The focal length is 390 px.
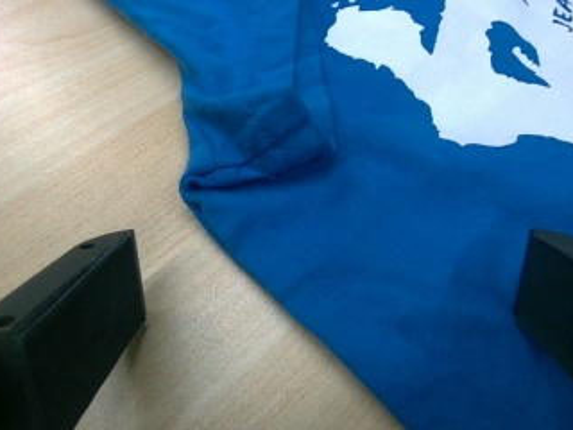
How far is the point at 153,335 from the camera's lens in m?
0.10

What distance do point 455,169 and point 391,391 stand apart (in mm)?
64

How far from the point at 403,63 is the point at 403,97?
0.053 ft

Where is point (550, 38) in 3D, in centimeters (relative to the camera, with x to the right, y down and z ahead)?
(9.8, -6.6, 14.0)

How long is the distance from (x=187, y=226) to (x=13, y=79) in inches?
3.47

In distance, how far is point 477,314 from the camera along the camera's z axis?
0.09 metres

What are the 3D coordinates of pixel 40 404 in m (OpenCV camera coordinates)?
(-0.035, 0.027, 0.056)

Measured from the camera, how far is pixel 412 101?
12.5 cm

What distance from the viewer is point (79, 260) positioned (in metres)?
0.07

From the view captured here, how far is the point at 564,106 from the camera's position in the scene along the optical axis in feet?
0.41

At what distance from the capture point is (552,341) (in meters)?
0.07

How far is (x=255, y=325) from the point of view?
0.10m

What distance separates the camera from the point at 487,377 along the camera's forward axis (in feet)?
0.29

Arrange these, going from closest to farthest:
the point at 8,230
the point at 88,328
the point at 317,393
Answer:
the point at 88,328 < the point at 317,393 < the point at 8,230

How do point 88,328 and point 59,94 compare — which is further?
point 59,94

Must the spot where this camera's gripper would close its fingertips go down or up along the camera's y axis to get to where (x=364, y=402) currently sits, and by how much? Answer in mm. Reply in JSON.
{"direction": "down", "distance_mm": 36}

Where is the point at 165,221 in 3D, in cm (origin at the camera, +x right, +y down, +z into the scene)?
(-3.4, 0.2, 11.1)

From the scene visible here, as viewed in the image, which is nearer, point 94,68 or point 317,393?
point 317,393

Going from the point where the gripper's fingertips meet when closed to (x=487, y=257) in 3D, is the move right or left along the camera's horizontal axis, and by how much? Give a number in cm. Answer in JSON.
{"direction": "right", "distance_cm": 3.9}

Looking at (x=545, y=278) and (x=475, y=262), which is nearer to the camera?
(x=545, y=278)

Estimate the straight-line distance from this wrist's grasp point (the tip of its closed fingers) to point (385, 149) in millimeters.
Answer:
32

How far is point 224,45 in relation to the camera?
13.4 cm

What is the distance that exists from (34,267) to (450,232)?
11.2cm

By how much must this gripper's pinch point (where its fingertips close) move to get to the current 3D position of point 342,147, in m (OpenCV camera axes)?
(0.004, -0.028, 0.003)

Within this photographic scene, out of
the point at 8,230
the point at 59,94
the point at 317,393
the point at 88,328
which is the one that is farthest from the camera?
the point at 59,94

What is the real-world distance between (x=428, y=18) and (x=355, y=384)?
131mm

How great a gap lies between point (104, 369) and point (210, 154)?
0.06 meters
